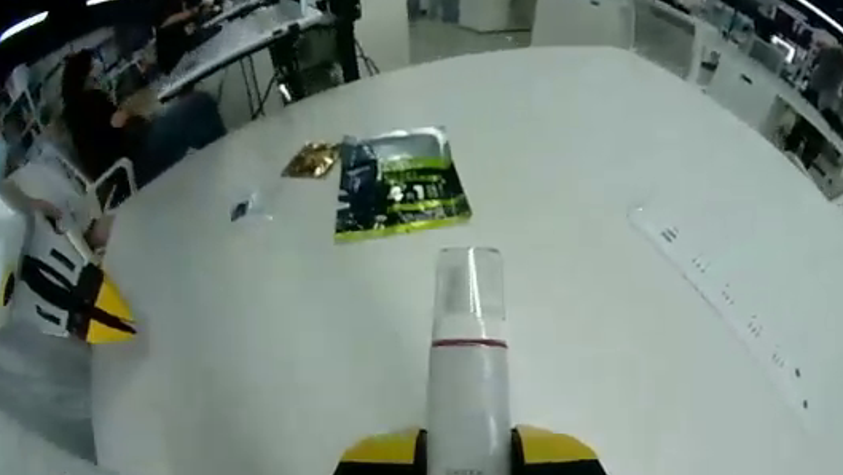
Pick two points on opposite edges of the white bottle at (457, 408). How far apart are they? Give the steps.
Actual size ~ 2.7 cm
Endpoints: (426, 408), (509, 408)
Size in pixels = 509 - 426 = 83 px
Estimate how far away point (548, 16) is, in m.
1.95
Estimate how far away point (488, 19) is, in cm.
256.1
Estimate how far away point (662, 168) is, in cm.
35.4
